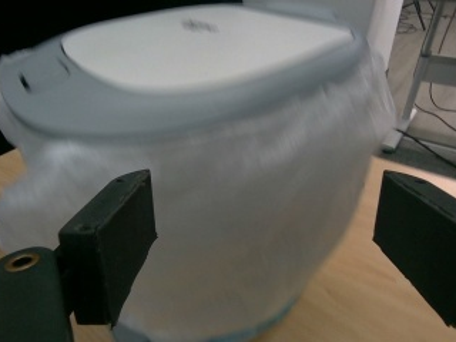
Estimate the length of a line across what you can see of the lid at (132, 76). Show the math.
True size ≈ 18.8 cm
Endpoints: (4, 99), (356, 37)
Size in the image = √((356 − 4)² + (99 − 37)²) = 357 px
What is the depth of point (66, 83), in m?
0.144
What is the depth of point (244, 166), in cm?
12.5
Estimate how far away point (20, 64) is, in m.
0.178
